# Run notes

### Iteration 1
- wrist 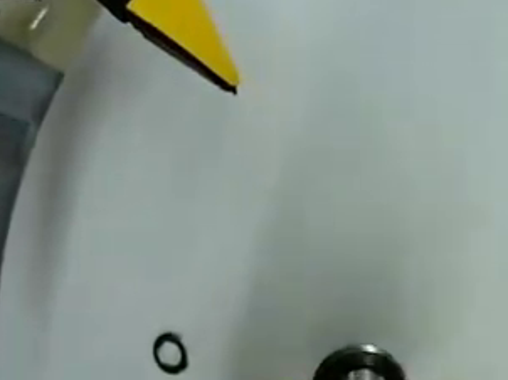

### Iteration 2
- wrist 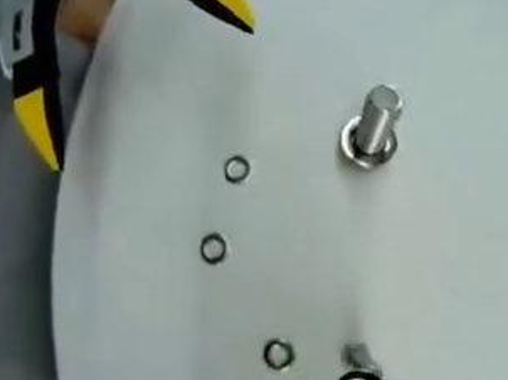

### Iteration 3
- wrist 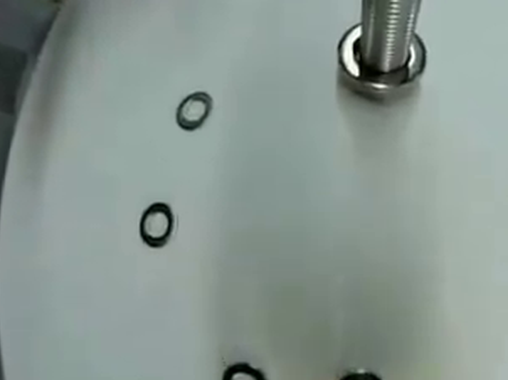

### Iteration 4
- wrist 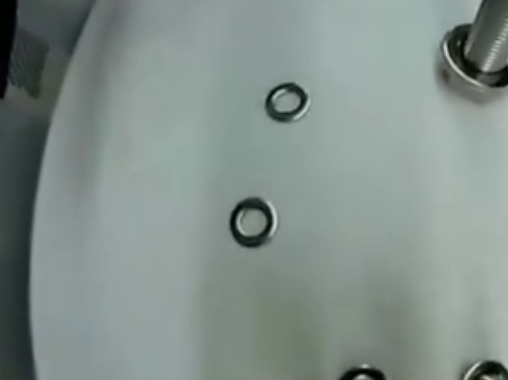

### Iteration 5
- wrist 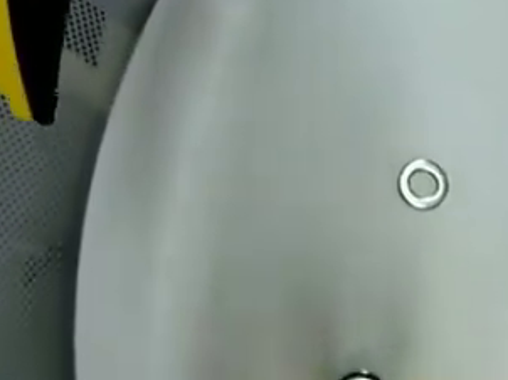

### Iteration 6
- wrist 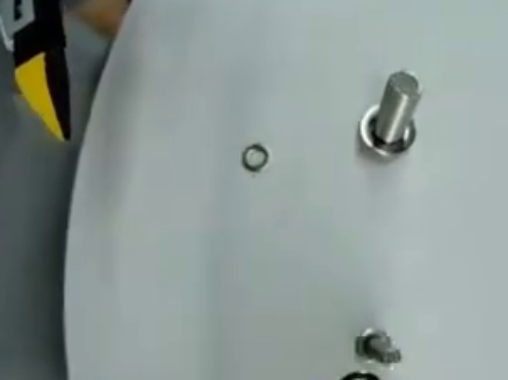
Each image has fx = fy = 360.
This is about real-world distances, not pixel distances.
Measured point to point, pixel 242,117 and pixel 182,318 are 0.140 meters apart.
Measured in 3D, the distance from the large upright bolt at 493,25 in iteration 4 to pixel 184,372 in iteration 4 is 0.176 meters.
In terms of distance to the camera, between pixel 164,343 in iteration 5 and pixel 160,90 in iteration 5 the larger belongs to pixel 160,90 in iteration 5.
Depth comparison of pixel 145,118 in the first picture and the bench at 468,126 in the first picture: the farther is pixel 145,118 in the first picture.
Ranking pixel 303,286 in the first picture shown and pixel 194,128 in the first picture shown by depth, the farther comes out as pixel 194,128 in the first picture shown.
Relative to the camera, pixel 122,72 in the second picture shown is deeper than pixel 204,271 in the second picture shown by 0.062 meters.
